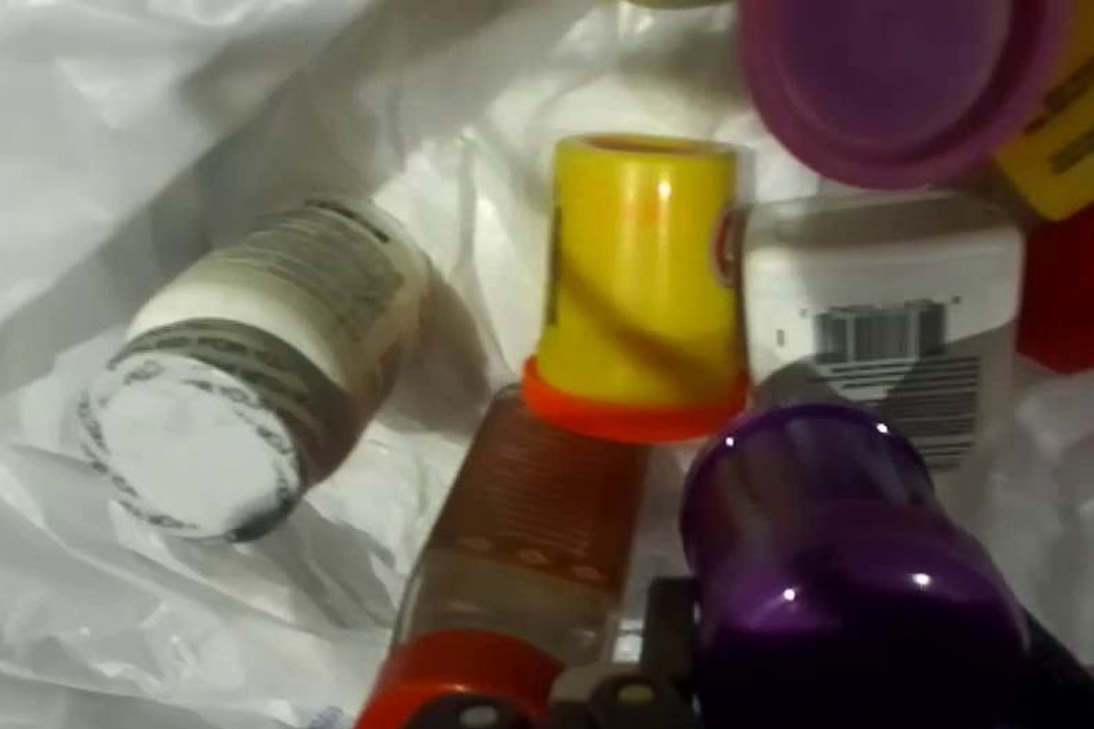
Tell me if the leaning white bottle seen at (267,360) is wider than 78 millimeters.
no
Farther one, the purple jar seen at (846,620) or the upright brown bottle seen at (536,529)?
the upright brown bottle
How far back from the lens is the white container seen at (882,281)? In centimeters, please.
about 20.3 centimeters
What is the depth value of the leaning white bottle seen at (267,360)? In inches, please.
about 7.1 inches
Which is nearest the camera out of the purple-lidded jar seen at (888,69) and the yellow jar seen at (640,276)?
the purple-lidded jar
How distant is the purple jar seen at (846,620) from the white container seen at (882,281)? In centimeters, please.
about 10.0 centimeters
